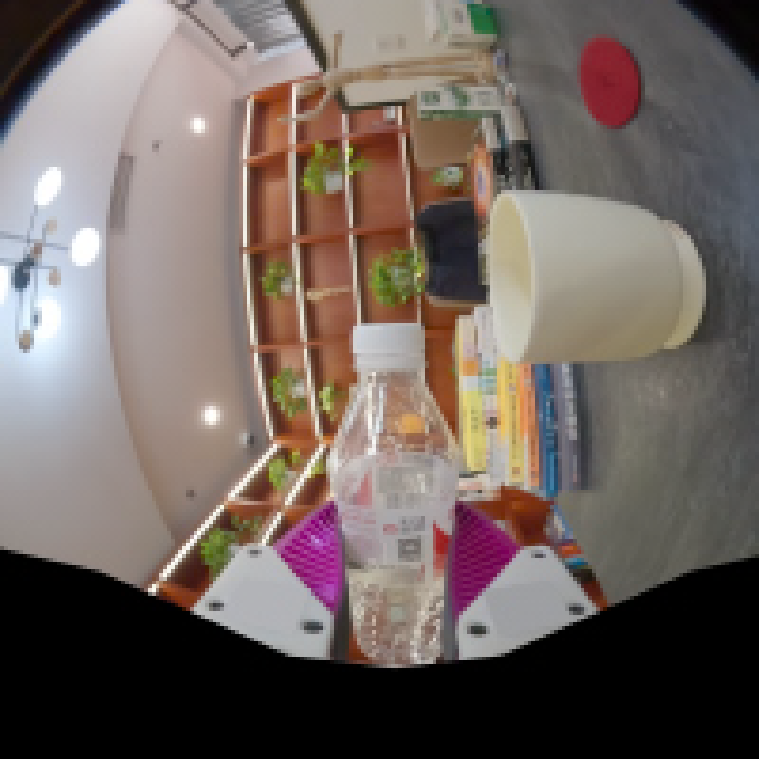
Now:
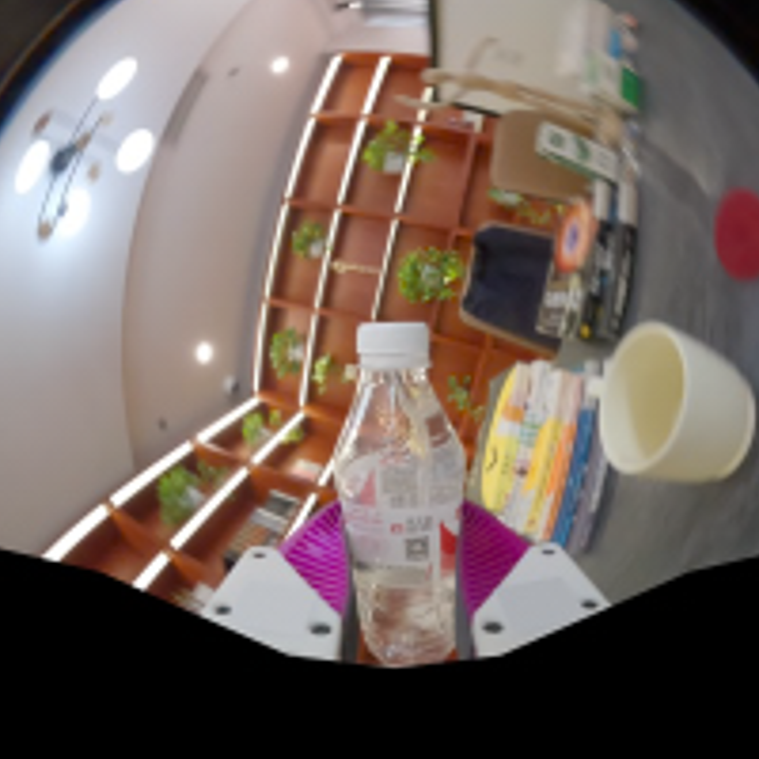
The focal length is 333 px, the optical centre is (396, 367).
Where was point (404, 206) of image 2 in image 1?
[355, 219]
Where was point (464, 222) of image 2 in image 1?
[417, 215]
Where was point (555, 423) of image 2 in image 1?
[508, 361]
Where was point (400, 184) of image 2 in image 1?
[345, 199]
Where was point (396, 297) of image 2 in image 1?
[376, 307]
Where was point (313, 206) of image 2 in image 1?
[272, 247]
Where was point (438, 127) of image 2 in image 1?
[363, 134]
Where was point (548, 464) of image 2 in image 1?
[513, 406]
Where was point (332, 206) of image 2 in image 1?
[289, 241]
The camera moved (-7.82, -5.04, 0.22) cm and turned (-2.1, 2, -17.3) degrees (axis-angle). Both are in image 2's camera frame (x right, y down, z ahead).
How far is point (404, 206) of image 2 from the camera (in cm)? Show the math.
Match in image 1: (355, 219)
Lens distortion: too large to triangulate
Estimated depth ≈ 226.4 cm
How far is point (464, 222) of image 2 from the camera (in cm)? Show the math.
Match in image 1: (417, 215)
Lens distortion: too large to triangulate
Estimated depth ≈ 225.0 cm
